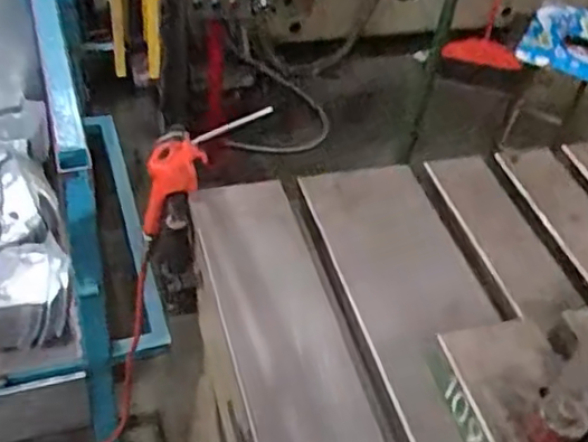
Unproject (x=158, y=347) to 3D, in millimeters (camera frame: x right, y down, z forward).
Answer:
(-211, 196, 1067)

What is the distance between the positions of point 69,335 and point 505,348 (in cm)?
63.9

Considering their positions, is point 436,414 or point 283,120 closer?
point 436,414

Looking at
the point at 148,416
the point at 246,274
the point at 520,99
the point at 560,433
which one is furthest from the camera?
the point at 520,99

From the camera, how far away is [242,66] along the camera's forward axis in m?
2.154

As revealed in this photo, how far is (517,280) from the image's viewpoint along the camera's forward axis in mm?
783

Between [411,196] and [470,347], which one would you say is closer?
[470,347]

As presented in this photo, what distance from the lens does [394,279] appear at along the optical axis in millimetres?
741

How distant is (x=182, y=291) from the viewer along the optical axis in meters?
0.829

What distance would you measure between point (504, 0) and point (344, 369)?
6.575 ft

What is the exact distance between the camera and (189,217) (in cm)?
76.9

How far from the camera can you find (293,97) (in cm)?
230.3

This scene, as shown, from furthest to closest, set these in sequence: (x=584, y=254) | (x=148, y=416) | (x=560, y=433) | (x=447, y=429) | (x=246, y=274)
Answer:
1. (x=148, y=416)
2. (x=584, y=254)
3. (x=246, y=274)
4. (x=447, y=429)
5. (x=560, y=433)

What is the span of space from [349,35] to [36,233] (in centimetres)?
138.4

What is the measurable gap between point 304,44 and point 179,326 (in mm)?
1046

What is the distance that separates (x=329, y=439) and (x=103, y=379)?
0.505 meters

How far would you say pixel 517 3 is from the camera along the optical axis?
2.368 metres

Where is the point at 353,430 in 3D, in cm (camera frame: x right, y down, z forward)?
(5.3, 18.8, 63.0)

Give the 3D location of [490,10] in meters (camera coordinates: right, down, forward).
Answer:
(0.661, -0.711, 2.393)

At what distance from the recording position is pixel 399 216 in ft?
2.553

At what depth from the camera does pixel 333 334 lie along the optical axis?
689 millimetres

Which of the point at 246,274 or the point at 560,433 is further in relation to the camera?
the point at 246,274

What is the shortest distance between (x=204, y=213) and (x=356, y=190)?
174 mm
